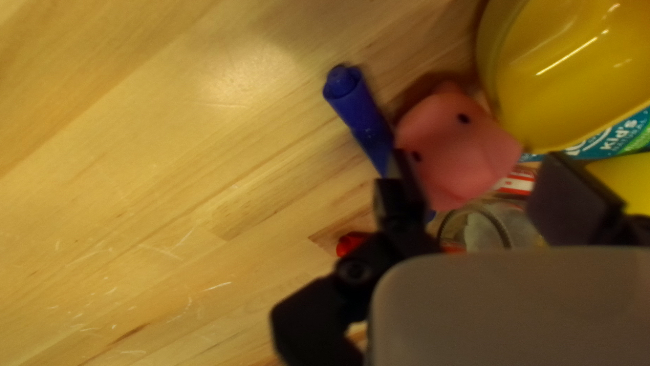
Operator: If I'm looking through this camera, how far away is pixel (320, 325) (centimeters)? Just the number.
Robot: 9.1
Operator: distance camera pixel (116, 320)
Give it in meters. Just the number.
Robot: 0.254
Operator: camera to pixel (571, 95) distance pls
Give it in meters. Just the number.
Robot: 0.167
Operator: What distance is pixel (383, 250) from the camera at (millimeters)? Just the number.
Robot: 108
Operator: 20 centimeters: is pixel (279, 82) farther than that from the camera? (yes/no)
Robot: No.
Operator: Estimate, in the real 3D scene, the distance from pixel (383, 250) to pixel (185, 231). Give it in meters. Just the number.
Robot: 0.136
